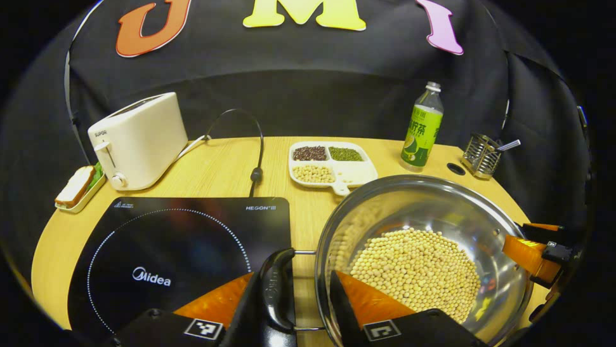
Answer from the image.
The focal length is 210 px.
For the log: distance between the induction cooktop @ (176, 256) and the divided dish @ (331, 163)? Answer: roughly 28.9 cm
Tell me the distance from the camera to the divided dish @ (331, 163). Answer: roughly 35.7 cm
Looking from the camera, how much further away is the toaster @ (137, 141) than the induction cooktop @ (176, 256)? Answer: roughly 10.1 cm
